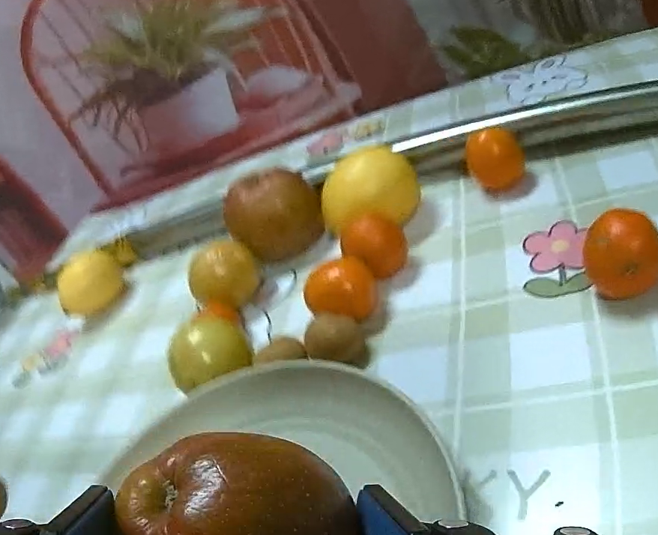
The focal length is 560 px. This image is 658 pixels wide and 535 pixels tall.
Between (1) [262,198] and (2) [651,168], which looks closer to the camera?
(2) [651,168]

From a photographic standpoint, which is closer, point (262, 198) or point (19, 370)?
point (262, 198)

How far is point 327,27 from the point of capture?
67.0 centimetres

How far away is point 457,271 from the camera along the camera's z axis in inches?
11.82

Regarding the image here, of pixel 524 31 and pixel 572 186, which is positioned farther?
pixel 524 31

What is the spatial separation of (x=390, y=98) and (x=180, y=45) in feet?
0.93

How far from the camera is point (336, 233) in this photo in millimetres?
347

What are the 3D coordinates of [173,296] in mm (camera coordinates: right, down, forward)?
(-122, 21, 428)

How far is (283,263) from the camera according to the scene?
0.39 metres

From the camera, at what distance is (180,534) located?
0.346ft

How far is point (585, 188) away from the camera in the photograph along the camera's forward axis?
30.1 centimetres

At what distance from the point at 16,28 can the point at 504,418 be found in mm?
792

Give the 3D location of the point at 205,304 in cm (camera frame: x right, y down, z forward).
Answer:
(-7.9, 2.3, 35.6)

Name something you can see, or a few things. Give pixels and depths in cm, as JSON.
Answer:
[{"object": "cream plate", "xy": [382, 434], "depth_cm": 22.1}]

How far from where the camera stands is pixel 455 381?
0.25 metres

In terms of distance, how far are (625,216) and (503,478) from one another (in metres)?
0.12

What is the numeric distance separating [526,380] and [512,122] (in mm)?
184

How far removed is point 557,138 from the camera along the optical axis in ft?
1.11
